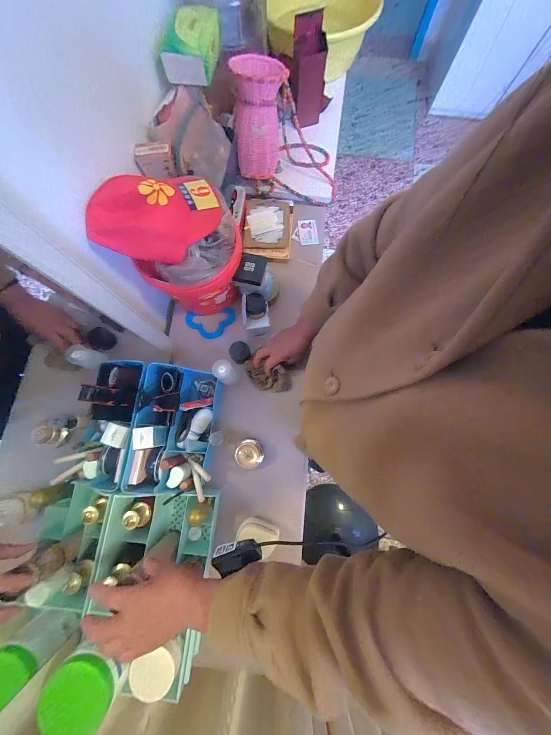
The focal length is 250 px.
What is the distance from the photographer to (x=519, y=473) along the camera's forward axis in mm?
138

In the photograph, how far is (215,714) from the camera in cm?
52.2

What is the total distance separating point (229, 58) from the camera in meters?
0.600

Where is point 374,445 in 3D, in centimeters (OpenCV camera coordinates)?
(9.0, 7.1, 22.6)

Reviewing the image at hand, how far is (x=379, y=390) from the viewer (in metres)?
0.224

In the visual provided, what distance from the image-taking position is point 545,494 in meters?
0.128

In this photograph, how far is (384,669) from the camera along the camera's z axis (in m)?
0.201

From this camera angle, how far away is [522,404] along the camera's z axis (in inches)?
5.54

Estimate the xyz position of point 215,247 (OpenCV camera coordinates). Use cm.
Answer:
(-12.3, -24.5, 50.7)

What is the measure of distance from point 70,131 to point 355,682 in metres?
1.120

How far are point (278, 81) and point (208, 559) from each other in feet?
3.529

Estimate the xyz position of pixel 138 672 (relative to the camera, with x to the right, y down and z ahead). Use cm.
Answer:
(-21.1, 46.8, 38.2)

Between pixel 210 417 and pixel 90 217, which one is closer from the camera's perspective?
pixel 90 217

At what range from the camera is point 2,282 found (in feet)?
1.823

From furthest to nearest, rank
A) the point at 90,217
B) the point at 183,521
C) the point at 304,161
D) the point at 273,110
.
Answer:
the point at 304,161, the point at 273,110, the point at 183,521, the point at 90,217

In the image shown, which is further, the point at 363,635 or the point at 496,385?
the point at 363,635

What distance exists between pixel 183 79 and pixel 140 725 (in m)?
1.349

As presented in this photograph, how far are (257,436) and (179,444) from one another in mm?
191

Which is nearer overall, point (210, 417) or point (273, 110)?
point (210, 417)

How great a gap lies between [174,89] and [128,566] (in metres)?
1.010

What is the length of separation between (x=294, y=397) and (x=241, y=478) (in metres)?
0.243

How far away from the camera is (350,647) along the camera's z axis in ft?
0.730

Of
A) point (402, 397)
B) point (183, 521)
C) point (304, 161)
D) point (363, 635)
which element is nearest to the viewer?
point (402, 397)
